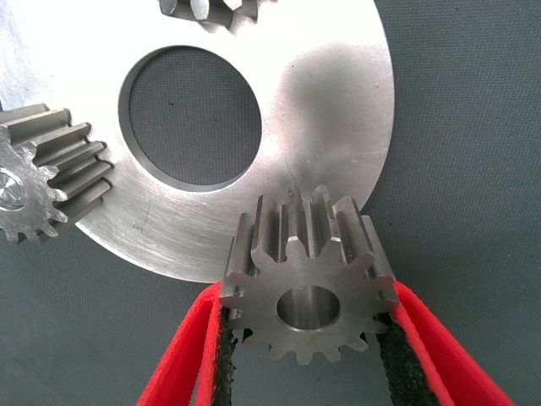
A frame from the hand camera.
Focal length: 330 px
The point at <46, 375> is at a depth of 7.6 in.
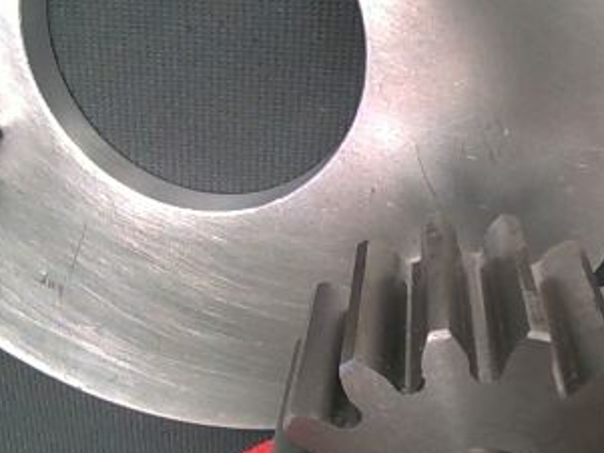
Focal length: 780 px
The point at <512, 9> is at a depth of 4.1 in.
